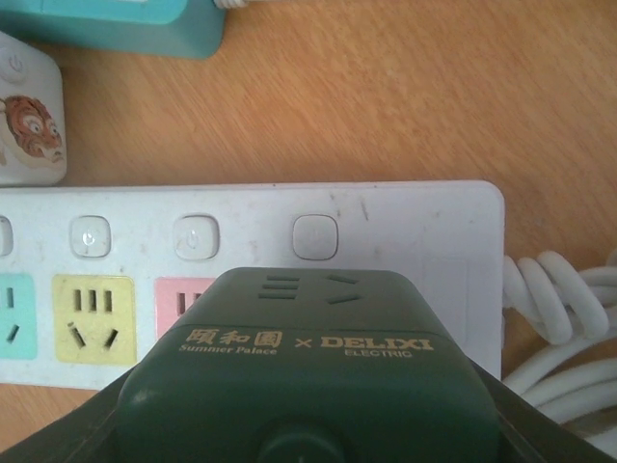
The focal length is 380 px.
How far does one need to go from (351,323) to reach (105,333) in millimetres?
111

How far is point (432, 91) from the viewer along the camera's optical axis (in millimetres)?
148

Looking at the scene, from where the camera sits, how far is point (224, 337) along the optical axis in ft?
0.21

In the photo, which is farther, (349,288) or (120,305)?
(120,305)

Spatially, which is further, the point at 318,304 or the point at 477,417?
the point at 318,304

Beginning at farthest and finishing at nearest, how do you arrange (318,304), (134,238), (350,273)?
1. (134,238)
2. (350,273)
3. (318,304)

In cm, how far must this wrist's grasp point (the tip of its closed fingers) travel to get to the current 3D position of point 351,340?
3.6

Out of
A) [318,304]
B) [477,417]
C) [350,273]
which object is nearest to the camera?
[477,417]

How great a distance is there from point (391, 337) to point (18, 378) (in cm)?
15.6

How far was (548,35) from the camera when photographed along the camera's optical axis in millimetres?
141

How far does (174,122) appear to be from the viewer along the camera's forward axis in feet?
0.54

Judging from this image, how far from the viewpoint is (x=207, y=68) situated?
160 mm

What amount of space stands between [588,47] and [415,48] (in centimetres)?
6.3

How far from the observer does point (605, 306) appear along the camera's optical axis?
122mm

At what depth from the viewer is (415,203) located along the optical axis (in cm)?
12.2

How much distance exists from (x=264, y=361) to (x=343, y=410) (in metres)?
0.01

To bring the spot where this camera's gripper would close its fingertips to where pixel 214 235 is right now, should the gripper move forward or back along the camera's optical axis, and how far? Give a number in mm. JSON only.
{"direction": "forward", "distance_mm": 37}

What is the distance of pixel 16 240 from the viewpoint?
0.14 meters

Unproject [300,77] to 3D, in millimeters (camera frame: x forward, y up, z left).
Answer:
(155, 62, 2)

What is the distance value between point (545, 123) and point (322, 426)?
14.4cm

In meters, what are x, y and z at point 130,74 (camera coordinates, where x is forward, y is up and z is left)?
(0.165, 0.068, 0.077)

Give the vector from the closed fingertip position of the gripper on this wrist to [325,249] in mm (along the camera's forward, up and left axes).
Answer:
(31, 27, -6)

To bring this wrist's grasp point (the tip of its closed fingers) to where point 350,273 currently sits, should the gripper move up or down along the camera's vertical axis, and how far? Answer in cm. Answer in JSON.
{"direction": "up", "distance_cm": 2.1}

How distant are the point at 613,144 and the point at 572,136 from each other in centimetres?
1.5

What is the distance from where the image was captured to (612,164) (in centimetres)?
14.0

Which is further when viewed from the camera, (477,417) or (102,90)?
(102,90)

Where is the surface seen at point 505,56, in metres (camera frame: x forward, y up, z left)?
(0.143, 0.066, -0.076)
